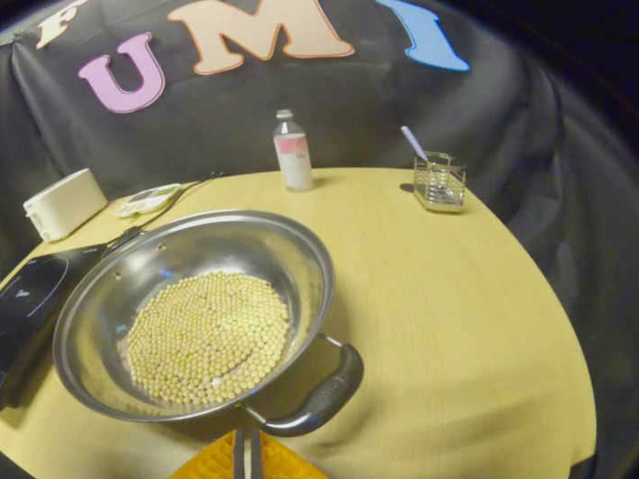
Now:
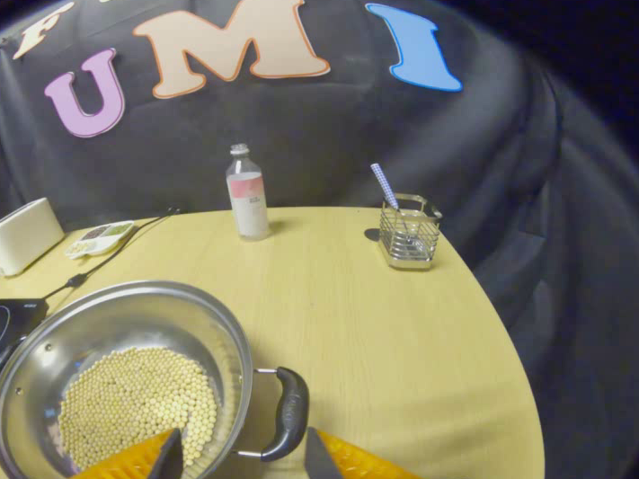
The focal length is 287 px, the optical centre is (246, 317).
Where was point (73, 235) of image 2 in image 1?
[116, 201]
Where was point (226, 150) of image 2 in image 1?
[267, 118]
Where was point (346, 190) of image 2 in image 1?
[378, 154]
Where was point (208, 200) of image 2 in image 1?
[247, 165]
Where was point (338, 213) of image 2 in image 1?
[373, 172]
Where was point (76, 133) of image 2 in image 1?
[115, 109]
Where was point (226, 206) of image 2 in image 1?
[268, 166]
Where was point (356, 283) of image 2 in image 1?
[398, 223]
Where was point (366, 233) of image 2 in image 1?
[401, 186]
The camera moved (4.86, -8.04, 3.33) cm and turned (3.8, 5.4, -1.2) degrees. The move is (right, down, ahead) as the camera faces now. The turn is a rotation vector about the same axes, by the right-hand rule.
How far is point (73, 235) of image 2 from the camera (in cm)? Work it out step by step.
In image 1: (116, 201)
Lens distortion: too large to triangulate
Estimated depth ~ 71.8 cm
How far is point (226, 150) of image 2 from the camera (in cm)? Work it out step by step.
In image 1: (267, 118)
Lens distortion: too large to triangulate
Estimated depth ~ 54.3 cm
